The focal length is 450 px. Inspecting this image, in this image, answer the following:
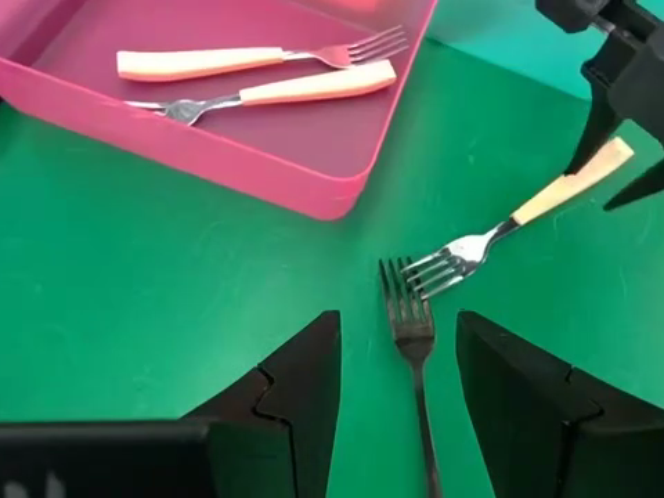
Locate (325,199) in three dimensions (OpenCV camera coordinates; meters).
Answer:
(-0.003, -0.027, 0.247)

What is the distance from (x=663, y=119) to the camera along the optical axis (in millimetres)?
176

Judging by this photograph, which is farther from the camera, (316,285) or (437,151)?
(437,151)

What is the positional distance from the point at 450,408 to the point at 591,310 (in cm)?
11.6

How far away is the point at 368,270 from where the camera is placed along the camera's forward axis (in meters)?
0.279

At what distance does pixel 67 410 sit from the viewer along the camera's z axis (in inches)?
9.46

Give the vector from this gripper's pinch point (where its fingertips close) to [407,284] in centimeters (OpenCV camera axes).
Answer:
(3.0, 0.2, 16.7)

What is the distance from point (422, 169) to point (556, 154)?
10.5cm

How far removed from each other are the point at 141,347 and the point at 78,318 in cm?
4.0

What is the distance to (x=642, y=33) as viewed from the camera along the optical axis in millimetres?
217

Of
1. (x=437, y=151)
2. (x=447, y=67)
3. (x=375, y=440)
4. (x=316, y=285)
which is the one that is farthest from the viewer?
(x=447, y=67)

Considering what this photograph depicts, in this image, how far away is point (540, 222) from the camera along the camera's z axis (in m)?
0.300

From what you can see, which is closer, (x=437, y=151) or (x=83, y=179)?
(x=83, y=179)

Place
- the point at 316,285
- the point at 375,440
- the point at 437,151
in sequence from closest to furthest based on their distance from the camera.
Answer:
the point at 375,440 → the point at 316,285 → the point at 437,151

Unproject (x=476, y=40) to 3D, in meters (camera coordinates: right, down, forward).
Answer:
(0.111, -0.159, 0.336)

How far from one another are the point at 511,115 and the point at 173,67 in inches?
9.63

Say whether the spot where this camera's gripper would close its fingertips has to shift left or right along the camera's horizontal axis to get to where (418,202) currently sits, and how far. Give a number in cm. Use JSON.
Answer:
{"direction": "right", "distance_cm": 4.2}

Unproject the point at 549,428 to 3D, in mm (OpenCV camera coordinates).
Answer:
(31, 26, 62)

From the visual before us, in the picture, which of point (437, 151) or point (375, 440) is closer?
point (375, 440)

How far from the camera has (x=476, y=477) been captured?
0.780 ft

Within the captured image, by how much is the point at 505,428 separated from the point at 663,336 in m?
0.271

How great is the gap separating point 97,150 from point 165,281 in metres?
0.103

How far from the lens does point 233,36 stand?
33.7cm

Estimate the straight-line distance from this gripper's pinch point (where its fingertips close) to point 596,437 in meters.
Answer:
0.059

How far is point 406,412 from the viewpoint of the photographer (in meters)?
0.249

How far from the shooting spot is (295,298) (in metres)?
0.270

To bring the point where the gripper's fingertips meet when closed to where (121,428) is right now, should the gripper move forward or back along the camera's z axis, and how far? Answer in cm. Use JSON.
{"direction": "back", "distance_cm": 7.2}
